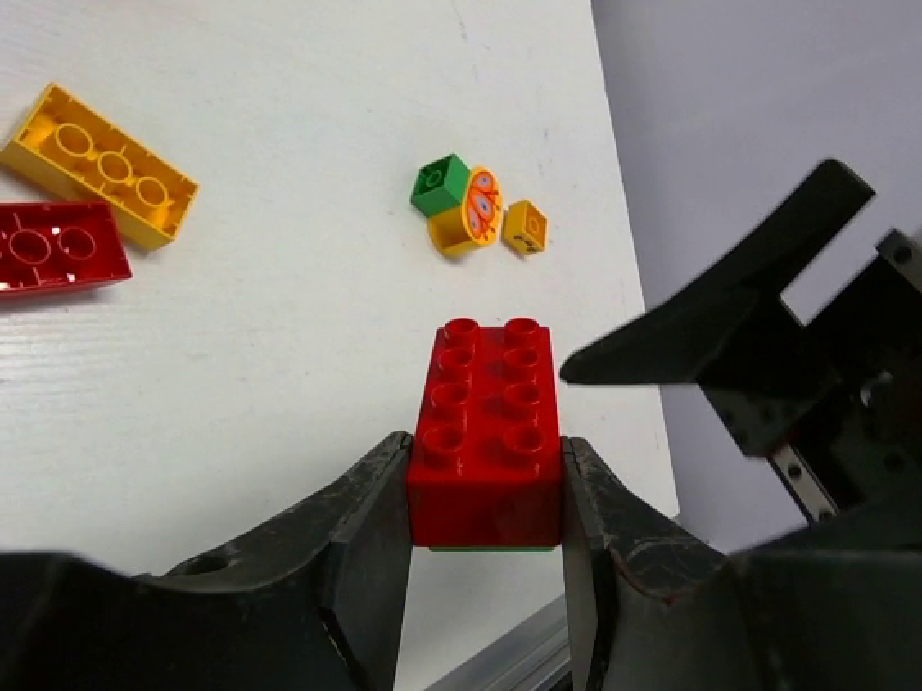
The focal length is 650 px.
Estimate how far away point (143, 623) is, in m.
0.044
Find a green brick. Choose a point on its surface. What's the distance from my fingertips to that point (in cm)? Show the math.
Where the fingertips would meet: at (488, 450), depth ≈ 14.9 cm
Green brick: at (442, 182), depth ≈ 43.1 cm
Forward = object depth − fingertip depth = 43.1 − 14.9 = 28.2 cm
Right of the fingertips ≈ -4.1 cm
Down from the fingertips ≈ -14.8 cm
Total distance = √(forward² + right² + down²) = √(28.2² + (-4.1)² + (-14.8)²) = 32.1 cm
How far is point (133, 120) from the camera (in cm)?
29.1
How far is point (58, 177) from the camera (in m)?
0.246
